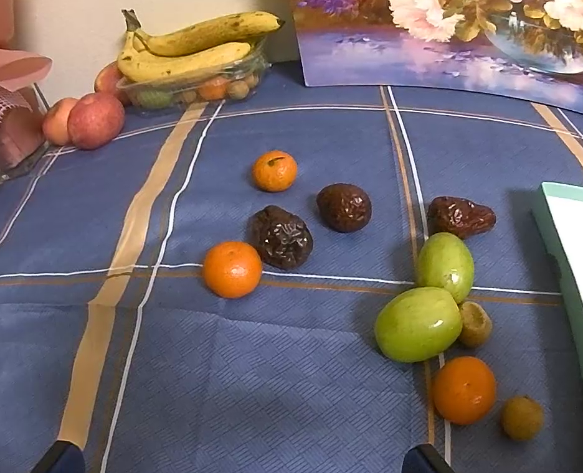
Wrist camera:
| depth order pixel 14,417 vs pixel 523,111 - farther | pixel 523,111 |
| Euclidean distance pixel 155,224 to pixel 523,111 | 0.427 m |
| distance from camera to pixel 155,224 | 0.307 m |
| estimated depth of pixel 514,439 | 0.158 m |
| farther from lens, pixel 497,411 or pixel 232,204 | pixel 232,204 |
| range to pixel 337,58 | 0.422 m |
| distance between pixel 497,411 and pixel 514,439 | 0.021 m |
| 3D dist pixel 14,417 to pixel 337,58 | 0.479 m |
